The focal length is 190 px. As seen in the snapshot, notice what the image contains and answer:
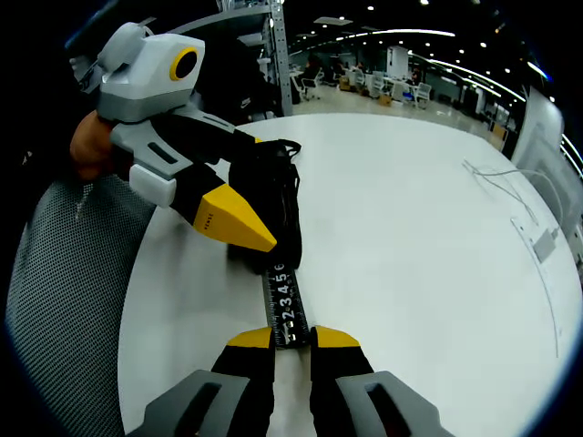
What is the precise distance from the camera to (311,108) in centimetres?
264.5

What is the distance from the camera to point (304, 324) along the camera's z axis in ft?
0.362

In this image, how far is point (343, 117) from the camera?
1.290ft

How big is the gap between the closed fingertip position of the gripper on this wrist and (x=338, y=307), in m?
0.031

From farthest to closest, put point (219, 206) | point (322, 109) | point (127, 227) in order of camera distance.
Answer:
point (322, 109) → point (127, 227) → point (219, 206)

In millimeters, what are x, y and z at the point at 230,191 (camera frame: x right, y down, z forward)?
(-38, -25, 110)

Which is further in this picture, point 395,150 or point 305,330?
point 395,150

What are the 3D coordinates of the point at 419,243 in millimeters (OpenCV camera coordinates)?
(121, 10, 157)

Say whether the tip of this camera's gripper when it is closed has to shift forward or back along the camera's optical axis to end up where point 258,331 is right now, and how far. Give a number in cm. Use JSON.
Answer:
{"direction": "back", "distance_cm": 3.3}

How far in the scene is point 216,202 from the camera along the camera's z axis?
0.100 metres

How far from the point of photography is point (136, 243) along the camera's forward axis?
21.2 centimetres

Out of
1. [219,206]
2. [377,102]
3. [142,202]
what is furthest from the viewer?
[377,102]

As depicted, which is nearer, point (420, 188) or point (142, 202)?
point (420, 188)

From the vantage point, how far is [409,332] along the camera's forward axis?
0.363ft

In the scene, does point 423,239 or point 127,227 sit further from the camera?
point 127,227

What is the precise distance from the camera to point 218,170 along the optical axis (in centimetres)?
29.6

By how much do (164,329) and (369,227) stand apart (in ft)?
0.696

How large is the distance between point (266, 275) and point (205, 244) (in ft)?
0.267

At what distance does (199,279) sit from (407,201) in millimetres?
231

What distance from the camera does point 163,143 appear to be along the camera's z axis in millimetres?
98

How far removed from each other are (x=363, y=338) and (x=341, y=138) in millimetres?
305

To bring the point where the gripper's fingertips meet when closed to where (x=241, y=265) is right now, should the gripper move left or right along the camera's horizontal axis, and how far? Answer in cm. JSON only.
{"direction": "left", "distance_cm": 5.0}

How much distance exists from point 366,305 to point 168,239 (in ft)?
0.700

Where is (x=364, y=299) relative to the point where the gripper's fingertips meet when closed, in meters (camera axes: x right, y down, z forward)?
(0.050, -0.011, 0.008)

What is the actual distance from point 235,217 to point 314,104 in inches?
140.72

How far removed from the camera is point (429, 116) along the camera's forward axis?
259.7 cm

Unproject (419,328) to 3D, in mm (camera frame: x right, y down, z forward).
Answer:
(96, 73, 111)
